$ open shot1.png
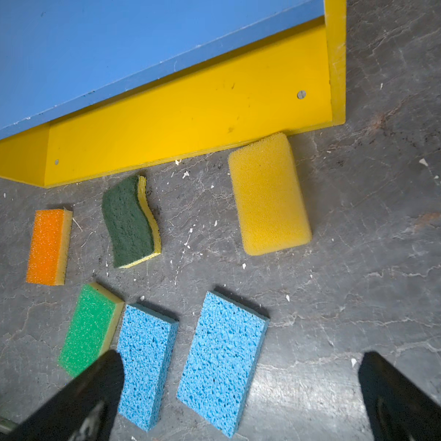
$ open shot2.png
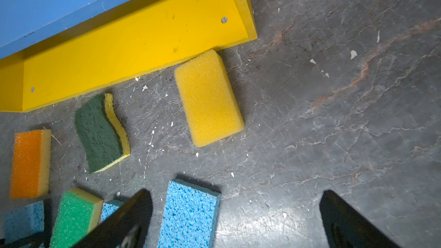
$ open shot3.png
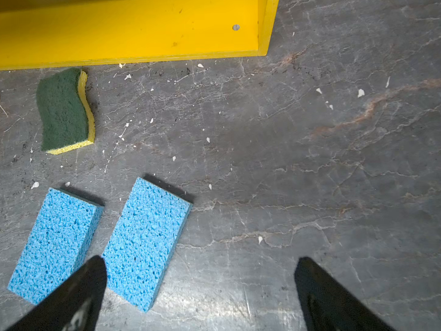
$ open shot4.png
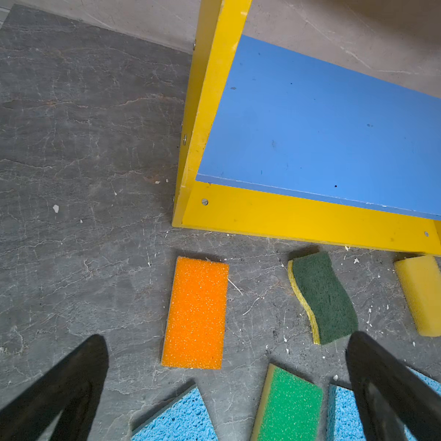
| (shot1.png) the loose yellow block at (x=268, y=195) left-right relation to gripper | right |
